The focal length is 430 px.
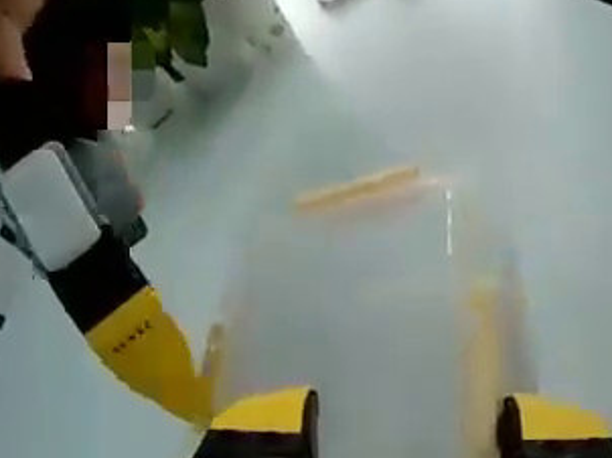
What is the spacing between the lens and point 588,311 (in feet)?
0.508

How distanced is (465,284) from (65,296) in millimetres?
177

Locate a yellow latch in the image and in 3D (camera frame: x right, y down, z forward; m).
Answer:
(483, 345), at (0.079, 0.055, 0.180)

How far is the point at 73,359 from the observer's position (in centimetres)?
43.6

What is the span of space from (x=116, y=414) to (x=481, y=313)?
314 mm

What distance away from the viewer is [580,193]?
0.613 feet

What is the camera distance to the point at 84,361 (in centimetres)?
41.6

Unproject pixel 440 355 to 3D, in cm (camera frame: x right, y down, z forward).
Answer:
(6.1, 6.1, 19.0)

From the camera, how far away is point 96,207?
0.411 ft

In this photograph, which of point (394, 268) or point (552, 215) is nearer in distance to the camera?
point (552, 215)

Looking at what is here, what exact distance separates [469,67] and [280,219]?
189 mm

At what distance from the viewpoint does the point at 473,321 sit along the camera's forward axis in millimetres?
190

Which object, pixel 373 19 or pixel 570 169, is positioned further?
pixel 373 19

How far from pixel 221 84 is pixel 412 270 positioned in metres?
0.477

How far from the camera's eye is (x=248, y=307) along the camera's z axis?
29.7 centimetres

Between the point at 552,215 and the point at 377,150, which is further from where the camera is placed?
the point at 377,150

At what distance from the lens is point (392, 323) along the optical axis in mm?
218

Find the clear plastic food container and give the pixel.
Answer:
(381,365)

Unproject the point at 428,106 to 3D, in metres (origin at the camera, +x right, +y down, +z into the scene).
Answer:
(0.090, -0.092, 0.302)
